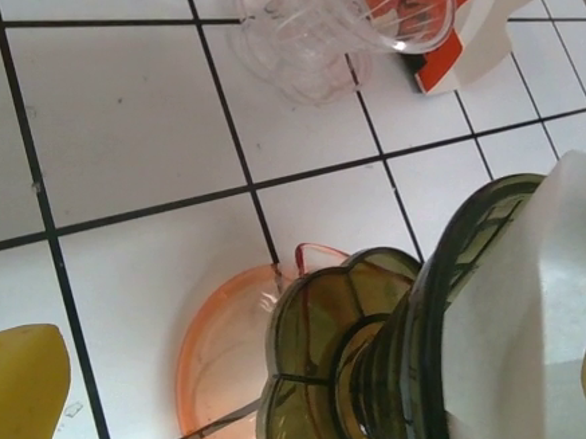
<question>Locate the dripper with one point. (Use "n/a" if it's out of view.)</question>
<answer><354, 351></answer>
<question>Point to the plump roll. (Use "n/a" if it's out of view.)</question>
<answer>n/a</answer>
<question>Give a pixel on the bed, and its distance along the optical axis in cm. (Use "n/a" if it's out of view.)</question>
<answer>n/a</answer>
